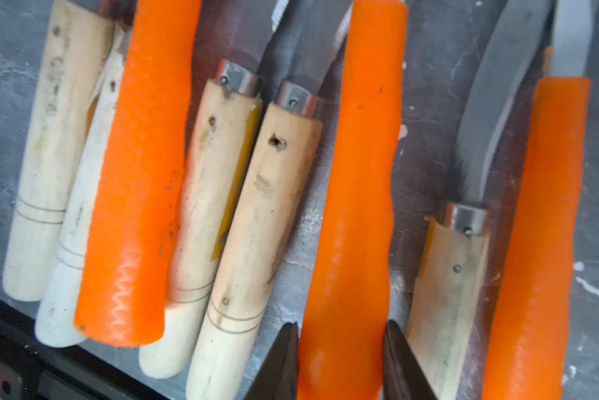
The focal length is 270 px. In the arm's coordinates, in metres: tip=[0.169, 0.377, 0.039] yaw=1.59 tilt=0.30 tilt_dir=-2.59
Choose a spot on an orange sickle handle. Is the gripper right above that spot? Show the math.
Orange sickle handle: pixel (335, 359)
Where the gripper would land: (341, 337)
Gap right in the image ≈ 0.000 m
Gap up in the image ≈ 0.005 m (measured in the arm's xy plane; from this camera angle, the point appears below the landing spot)
Image right, in the arm's axes = (cos(yaw), sin(yaw)) = (cos(1.59), sin(1.59)) = (-0.019, 1.000)
Image up, in the arm's axes = (-sin(yaw), cos(yaw)) = (-1.000, -0.019)
Move = gap right × image right + gap up × image up = 0.000 × (-0.019, 1.000) + 0.005 × (-1.000, -0.019) = (-0.005, 0.000) m
Target = tip + move = (0.169, 0.377) + (-0.005, 0.000) = (0.164, 0.377) m
Length of the move = √((-0.005)² + 0.000²) = 0.005 m
Lined up (within 0.02 m)? 0.005 < 0.02, so yes
